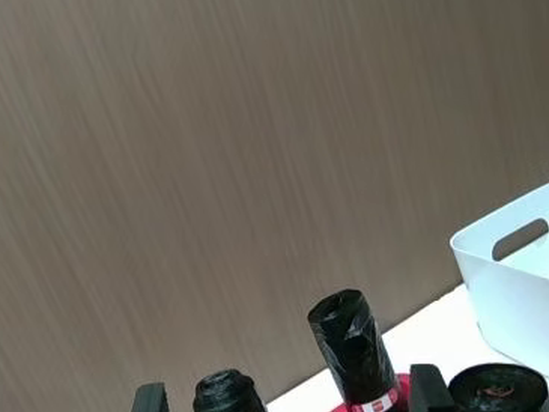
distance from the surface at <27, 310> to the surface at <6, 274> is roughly 3.6 cm
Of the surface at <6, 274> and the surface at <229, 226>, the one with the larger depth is the surface at <229, 226>.
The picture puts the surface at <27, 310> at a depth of 49.4 cm.
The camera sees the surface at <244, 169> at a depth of 56.8 cm.
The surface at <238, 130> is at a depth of 55.9 cm.
